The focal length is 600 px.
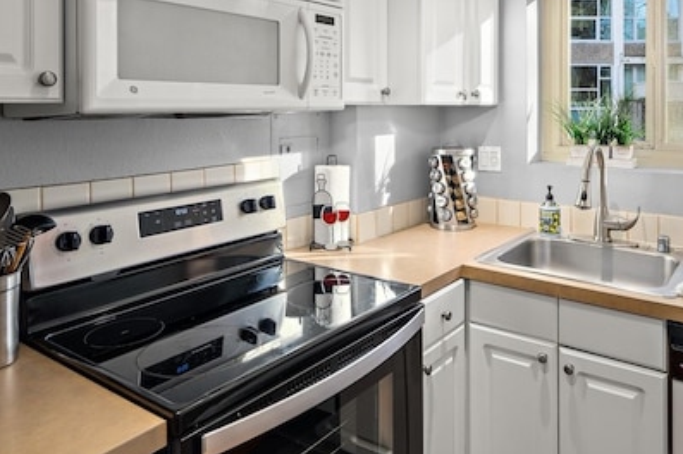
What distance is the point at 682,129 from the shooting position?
220 cm

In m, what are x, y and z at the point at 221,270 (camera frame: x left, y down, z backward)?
(0.34, 0.13, -1.84)

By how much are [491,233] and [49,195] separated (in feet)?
5.12

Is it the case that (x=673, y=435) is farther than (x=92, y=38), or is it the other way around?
(x=673, y=435)

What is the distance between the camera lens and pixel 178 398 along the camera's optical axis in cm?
112

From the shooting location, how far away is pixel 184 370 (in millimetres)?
1240

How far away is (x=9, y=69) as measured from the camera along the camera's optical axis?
1.19 m

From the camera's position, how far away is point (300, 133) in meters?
2.19

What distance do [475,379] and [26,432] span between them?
4.28 feet

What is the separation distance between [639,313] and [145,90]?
1.35 meters

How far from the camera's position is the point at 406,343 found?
1619 mm

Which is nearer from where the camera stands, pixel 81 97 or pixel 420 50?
pixel 81 97

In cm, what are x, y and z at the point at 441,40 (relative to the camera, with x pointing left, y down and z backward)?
(-37, -69, -215)

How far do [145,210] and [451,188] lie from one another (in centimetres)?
128

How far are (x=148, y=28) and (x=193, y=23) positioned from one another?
0.11m

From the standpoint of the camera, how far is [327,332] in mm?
1375

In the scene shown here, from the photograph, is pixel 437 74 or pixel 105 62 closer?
pixel 105 62

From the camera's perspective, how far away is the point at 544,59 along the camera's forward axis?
8.29ft

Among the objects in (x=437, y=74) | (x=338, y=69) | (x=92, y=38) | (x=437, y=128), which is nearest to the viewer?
(x=92, y=38)

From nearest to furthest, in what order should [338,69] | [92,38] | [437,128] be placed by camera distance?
1. [92,38]
2. [338,69]
3. [437,128]

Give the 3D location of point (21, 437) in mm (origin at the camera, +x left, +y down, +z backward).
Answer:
(497, 331, -1047)

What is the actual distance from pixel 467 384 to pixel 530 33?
147 cm

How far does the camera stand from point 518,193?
252 cm
